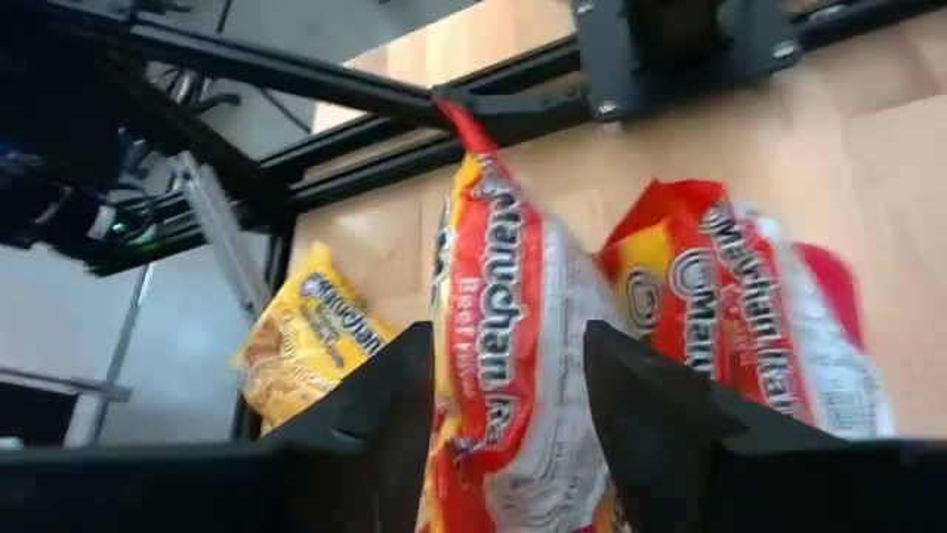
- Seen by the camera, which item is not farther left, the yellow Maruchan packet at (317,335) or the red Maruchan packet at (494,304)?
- The red Maruchan packet.
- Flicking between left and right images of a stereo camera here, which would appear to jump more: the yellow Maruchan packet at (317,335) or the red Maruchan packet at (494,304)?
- The red Maruchan packet.
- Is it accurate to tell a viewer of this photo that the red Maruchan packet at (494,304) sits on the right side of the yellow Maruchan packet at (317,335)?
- Yes.
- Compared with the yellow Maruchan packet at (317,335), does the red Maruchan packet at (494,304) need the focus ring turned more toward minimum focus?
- Yes.
